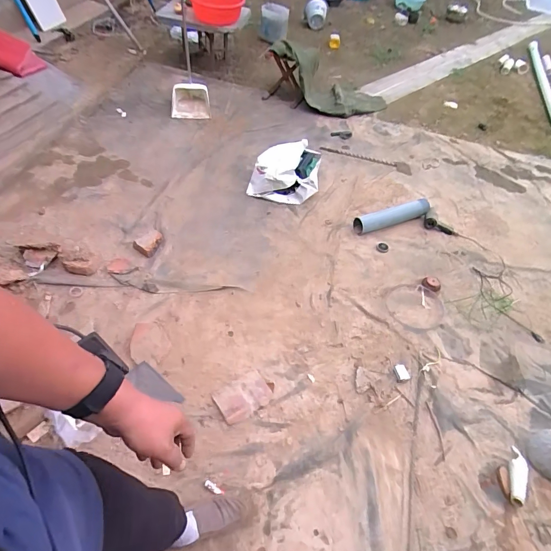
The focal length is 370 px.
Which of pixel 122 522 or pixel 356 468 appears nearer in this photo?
pixel 122 522

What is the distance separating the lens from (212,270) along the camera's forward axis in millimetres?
1581

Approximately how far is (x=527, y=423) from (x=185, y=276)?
1392 mm

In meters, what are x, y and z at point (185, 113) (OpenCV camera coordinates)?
(-0.569, -1.028, 2.322)

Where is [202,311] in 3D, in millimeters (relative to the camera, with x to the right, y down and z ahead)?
(-307, 150, 1527)

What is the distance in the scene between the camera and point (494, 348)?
143.7cm

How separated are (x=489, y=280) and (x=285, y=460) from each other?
1.179m

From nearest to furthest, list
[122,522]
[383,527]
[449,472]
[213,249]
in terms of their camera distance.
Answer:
1. [122,522]
2. [383,527]
3. [449,472]
4. [213,249]

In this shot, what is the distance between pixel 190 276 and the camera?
1563 mm

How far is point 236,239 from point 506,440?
4.118 feet

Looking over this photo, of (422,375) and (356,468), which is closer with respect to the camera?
(356,468)

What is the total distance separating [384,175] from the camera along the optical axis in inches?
80.25

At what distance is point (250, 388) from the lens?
127.9cm

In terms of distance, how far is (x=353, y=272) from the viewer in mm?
1634

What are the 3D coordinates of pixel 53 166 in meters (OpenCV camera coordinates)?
(-1.174, -0.577, 1.935)

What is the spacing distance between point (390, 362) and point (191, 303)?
81.6 centimetres

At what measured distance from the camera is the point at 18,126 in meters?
2.255

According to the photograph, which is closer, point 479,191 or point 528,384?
point 528,384

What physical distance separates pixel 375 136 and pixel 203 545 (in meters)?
2.145

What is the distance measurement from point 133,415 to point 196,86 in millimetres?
2394

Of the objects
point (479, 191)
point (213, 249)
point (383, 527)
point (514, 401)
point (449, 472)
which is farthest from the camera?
point (479, 191)

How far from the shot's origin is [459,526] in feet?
3.521

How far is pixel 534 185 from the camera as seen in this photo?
204.8cm
